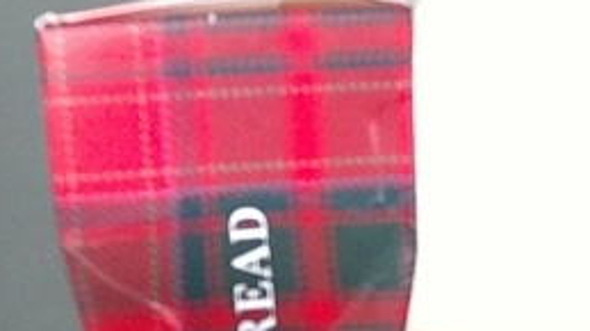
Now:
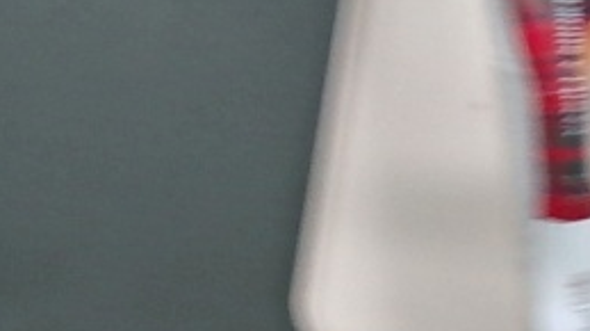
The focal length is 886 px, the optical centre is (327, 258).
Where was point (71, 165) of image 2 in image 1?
hidden
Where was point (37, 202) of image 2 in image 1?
hidden
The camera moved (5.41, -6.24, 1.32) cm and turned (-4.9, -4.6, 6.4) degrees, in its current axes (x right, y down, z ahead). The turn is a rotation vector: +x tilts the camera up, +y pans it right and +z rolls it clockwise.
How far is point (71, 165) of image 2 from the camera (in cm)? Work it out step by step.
Same point in image 1: hidden, so can't triangulate
Estimated depth ≈ 43.1 cm
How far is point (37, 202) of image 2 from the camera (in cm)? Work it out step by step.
Same point in image 1: hidden, so can't triangulate
Estimated depth ≈ 43.7 cm
